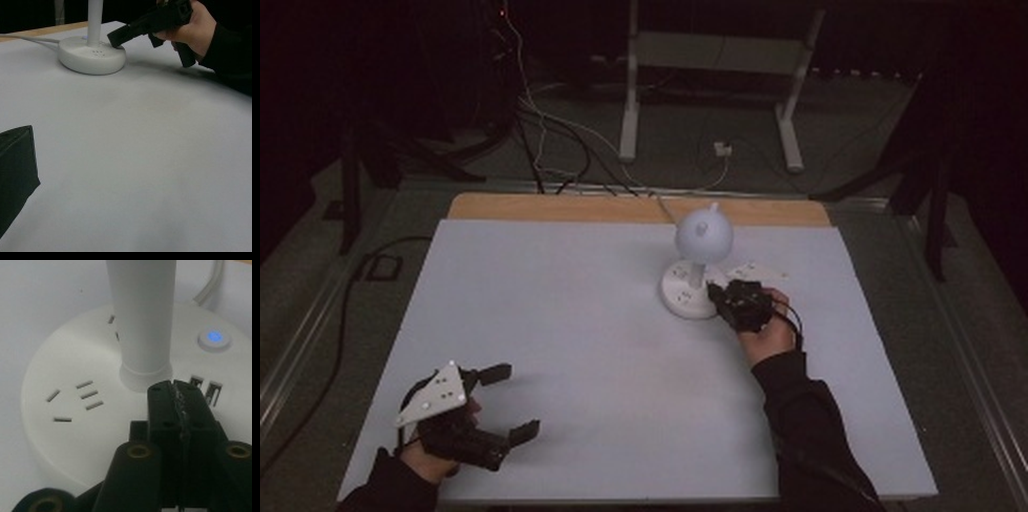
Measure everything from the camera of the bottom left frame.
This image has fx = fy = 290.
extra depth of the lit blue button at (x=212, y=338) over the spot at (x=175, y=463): 0.067 m
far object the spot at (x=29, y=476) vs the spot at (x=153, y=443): the spot at (x=29, y=476)
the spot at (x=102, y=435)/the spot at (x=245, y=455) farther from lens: the spot at (x=102, y=435)
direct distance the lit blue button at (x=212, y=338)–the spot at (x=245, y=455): 0.086 m
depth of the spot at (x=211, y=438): 0.074 m
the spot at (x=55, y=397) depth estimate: 0.130 m
